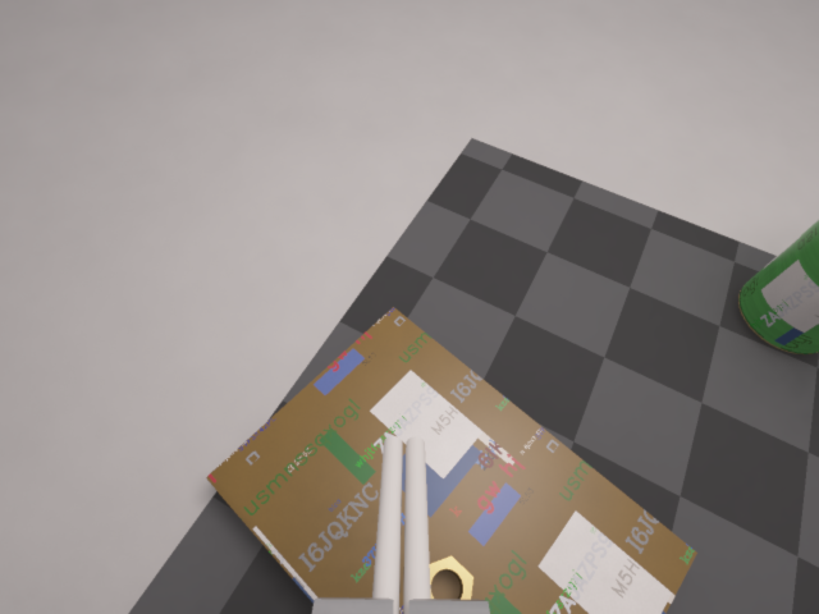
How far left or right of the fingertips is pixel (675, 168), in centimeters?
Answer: 20 centimeters to the right
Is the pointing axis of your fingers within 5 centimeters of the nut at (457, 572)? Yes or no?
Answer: no
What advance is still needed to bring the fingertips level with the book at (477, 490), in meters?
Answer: 0.05 meters
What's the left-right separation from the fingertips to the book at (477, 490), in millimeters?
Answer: 32 millimeters to the right
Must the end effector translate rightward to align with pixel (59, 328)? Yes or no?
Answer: no
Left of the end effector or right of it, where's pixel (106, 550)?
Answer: left
